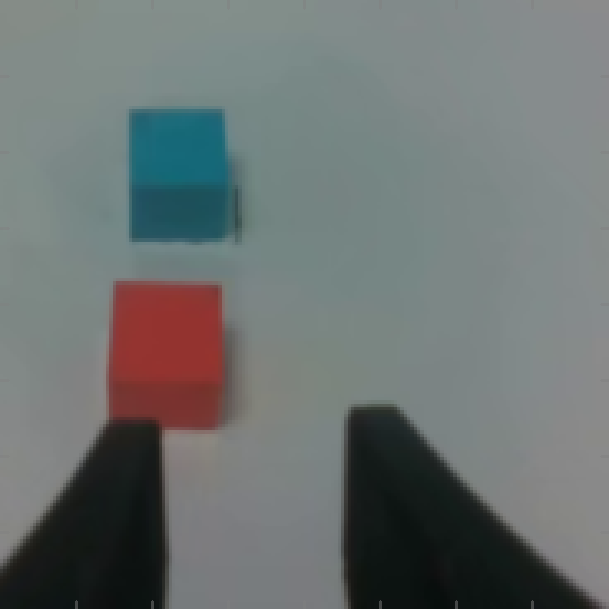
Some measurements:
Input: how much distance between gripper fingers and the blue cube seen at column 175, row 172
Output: approximately 30.0 cm
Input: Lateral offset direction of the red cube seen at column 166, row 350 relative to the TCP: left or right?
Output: left
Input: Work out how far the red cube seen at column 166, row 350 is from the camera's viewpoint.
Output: approximately 36.7 cm
